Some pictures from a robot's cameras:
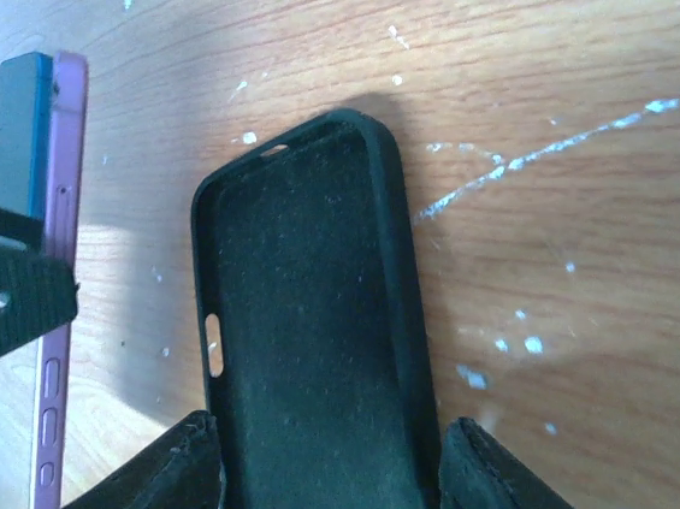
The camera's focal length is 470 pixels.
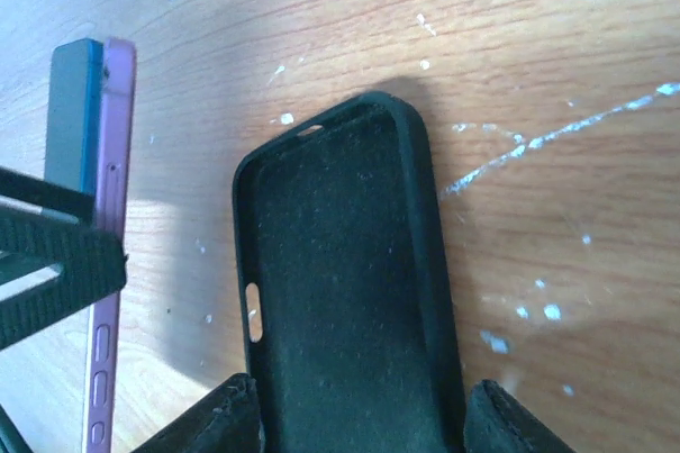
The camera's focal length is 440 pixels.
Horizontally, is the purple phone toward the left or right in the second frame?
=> Left.
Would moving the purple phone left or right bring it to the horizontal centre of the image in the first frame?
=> Right.
